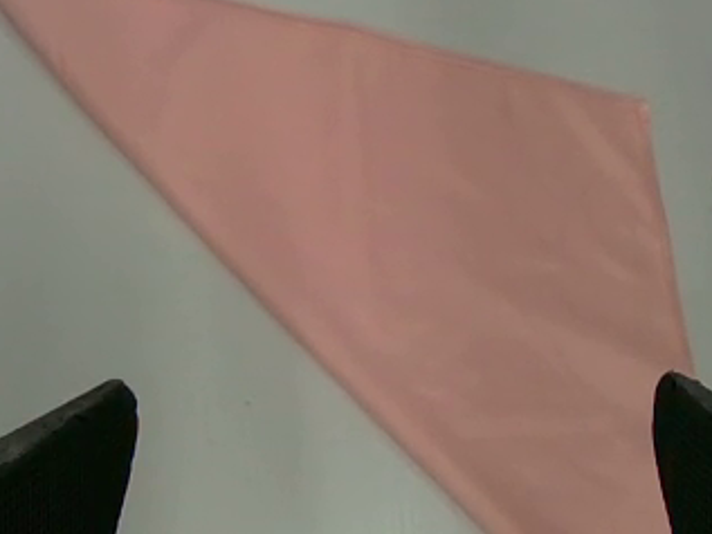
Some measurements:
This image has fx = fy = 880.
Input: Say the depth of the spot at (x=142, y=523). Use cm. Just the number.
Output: 39.8
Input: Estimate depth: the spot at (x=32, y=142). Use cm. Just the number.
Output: 42.5
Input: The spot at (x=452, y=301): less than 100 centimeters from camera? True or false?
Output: True
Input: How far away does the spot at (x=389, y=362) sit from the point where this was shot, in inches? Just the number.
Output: 18.9
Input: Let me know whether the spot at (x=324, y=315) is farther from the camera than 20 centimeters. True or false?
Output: True
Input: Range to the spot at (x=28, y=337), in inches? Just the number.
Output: 15.7
